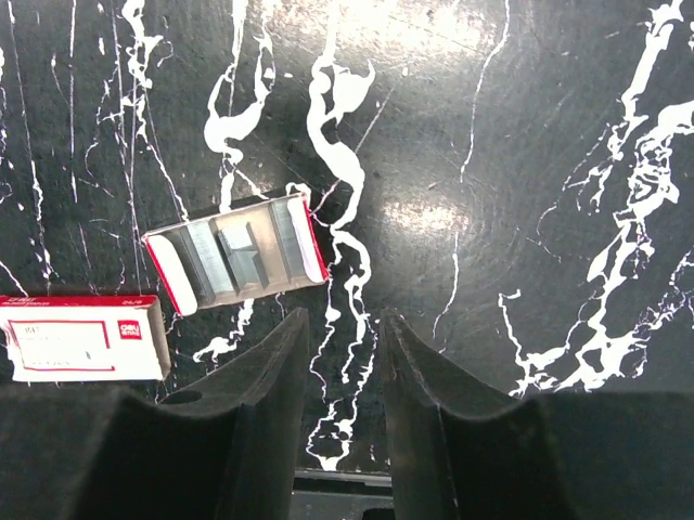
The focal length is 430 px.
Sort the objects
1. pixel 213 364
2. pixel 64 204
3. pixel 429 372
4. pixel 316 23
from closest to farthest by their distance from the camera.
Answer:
pixel 429 372, pixel 316 23, pixel 64 204, pixel 213 364

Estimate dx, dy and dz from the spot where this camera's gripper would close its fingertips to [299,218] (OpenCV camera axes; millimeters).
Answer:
(-18, -38, 23)

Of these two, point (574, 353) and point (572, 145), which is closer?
point (572, 145)

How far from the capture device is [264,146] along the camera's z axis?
6.64 inches

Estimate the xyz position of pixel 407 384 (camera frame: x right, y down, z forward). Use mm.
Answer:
(12, 25, 87)

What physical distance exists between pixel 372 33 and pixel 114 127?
105mm

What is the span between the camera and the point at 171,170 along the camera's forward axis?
17.1 centimetres

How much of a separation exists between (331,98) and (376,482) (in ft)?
0.70

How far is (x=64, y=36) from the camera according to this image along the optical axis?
0.492 ft

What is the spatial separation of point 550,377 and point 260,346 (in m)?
0.18

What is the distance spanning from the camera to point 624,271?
0.20m

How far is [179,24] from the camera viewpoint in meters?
0.15

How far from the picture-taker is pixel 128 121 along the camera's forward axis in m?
0.16

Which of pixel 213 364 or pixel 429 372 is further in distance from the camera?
pixel 213 364

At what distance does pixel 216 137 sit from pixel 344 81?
0.05m

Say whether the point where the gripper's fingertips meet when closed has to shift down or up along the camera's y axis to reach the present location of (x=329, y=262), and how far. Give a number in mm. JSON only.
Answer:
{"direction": "up", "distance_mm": 20}

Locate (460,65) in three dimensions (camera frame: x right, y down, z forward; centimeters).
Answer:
(4.3, -7.5, 16.0)

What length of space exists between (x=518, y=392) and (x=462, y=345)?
4.6cm

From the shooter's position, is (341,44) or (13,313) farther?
(13,313)

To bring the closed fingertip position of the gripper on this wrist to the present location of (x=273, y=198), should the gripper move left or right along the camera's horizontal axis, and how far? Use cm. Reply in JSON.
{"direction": "left", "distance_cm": 2.9}

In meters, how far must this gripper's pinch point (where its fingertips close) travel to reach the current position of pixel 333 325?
0.06

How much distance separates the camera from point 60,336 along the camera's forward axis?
185 mm

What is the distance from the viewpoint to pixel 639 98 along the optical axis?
0.551 ft

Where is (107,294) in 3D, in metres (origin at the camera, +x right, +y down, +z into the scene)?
(-0.108, 0.013, 0.191)

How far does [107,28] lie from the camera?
0.491 ft

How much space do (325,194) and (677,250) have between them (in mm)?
165

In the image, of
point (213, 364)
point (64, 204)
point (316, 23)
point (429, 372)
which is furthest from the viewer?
point (213, 364)
